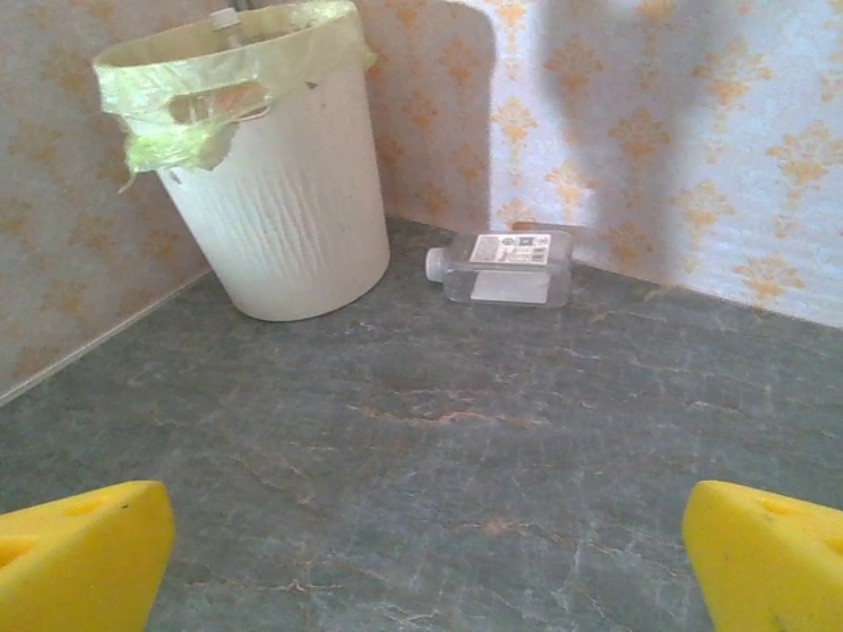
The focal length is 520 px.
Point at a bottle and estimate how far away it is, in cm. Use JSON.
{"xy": [510, 269], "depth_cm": 55.5}
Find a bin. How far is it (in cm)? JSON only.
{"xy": [253, 132], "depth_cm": 46.3}
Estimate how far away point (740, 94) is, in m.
0.433
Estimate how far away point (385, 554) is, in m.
0.378
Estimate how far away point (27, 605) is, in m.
0.061
